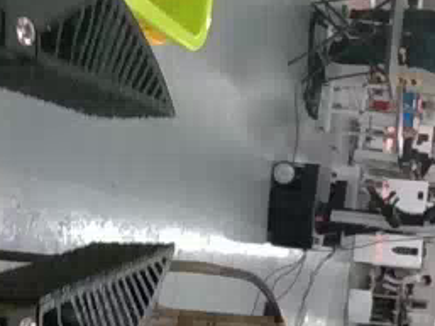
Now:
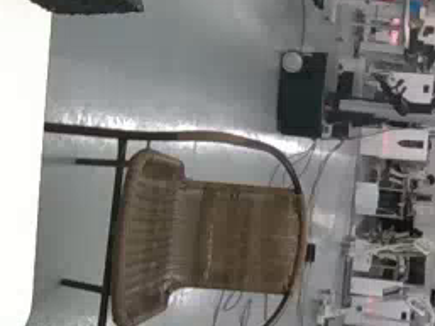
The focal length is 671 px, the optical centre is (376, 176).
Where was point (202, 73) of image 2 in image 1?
[189, 187]
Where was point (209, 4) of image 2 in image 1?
[199, 118]
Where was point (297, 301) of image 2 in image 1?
out of view
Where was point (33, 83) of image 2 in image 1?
out of view
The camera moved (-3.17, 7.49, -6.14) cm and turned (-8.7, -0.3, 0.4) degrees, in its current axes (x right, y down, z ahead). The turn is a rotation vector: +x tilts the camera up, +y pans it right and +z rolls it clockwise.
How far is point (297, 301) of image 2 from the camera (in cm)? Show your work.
Match in image 1: out of view, so can't triangulate
Depth ≈ 611.3 cm
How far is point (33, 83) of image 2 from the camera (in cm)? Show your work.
Match in image 1: out of view, so can't triangulate
Depth ≈ 63.6 cm
